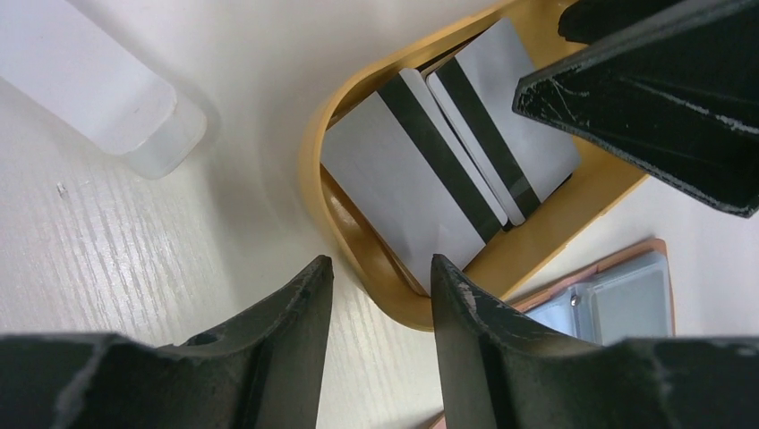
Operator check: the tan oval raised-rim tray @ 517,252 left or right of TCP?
Right!
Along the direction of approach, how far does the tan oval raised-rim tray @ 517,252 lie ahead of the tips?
Around 1.5 cm forward.
